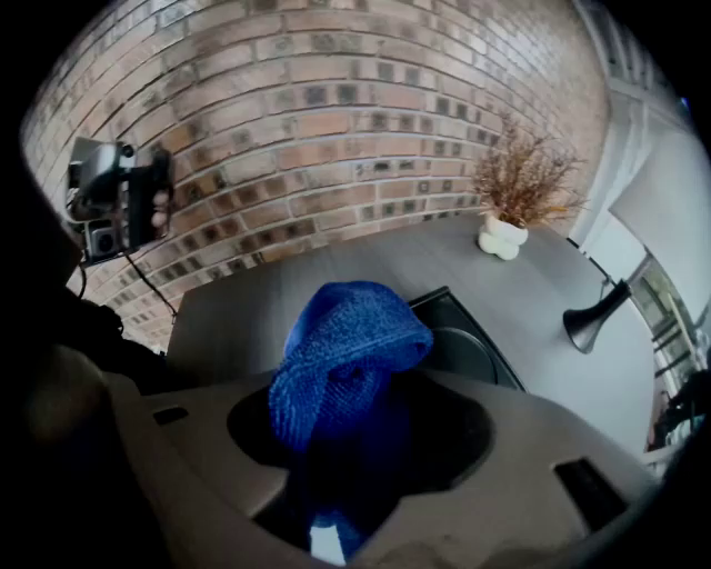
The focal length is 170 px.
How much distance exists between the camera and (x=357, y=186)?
0.411 m

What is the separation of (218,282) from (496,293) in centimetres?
56.7

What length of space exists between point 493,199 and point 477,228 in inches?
6.25

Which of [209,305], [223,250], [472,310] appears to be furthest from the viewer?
[223,250]

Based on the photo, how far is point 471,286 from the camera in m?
0.264

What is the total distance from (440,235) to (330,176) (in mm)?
307

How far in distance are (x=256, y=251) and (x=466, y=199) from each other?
76.3 cm

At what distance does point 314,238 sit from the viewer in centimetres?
48.0

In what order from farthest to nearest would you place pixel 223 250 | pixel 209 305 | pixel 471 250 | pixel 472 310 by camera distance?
pixel 223 250
pixel 471 250
pixel 209 305
pixel 472 310

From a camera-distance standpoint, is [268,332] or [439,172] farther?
[439,172]

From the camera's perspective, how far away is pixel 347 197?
425mm

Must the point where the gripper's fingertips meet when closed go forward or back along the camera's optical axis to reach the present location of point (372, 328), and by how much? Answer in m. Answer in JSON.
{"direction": "back", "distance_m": 0.038}

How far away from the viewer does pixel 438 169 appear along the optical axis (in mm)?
433

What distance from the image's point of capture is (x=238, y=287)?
12.06 inches

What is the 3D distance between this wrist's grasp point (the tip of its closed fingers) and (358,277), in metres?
0.199

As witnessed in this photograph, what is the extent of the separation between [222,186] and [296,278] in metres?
0.295

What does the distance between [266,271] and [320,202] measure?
228 mm

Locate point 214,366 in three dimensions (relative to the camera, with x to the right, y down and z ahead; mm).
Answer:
(-215, 127, 194)

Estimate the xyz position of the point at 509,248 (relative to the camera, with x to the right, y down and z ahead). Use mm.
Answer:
(325, -73, 278)

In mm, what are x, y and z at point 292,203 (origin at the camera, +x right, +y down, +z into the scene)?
(-163, -202, 391)

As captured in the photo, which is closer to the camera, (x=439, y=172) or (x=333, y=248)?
(x=333, y=248)

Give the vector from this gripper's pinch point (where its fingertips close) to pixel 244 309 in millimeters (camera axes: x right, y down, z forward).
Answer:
(-193, -5, 161)

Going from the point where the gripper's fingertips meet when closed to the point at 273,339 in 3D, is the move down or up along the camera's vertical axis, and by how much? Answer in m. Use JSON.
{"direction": "down", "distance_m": 0.032}

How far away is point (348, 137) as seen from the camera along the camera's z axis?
31.7 centimetres

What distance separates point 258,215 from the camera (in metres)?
0.378

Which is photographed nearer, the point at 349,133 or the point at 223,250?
the point at 349,133

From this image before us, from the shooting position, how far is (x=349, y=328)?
0.221 feet
